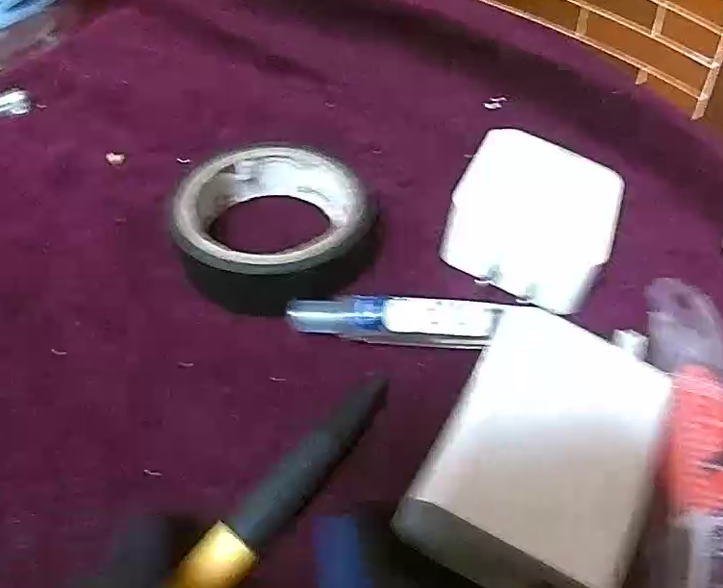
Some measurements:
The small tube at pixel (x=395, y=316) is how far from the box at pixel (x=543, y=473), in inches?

2.2 inches

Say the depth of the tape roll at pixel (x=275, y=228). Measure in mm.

185 millimetres

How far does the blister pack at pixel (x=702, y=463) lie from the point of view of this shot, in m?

0.132 metres

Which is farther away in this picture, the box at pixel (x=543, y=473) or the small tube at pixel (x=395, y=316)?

The small tube

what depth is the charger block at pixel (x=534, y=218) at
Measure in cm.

16.7 centimetres

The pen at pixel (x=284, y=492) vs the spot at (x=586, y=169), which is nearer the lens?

The pen at pixel (x=284, y=492)

